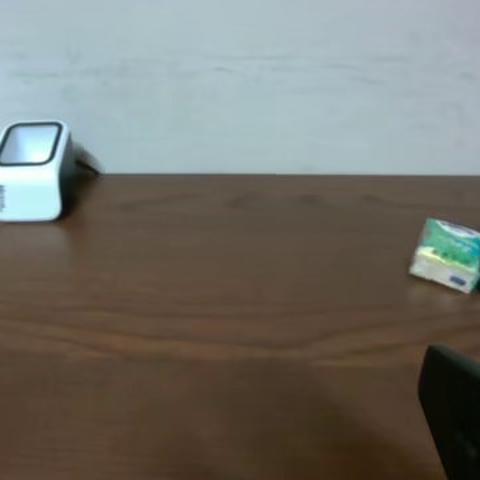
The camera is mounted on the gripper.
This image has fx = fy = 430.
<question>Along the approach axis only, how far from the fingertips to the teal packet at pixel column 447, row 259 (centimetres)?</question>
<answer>26.4cm forward.</answer>
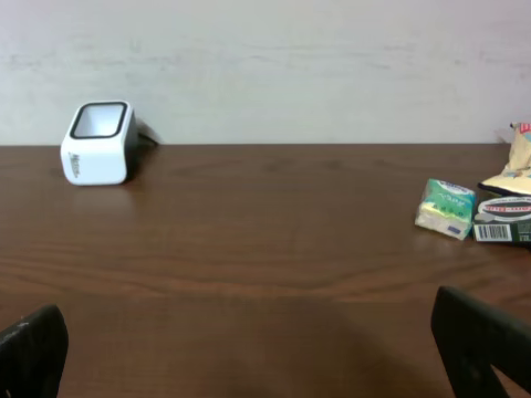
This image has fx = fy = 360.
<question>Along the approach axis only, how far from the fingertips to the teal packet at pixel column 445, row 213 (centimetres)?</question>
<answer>26.7cm forward.</answer>
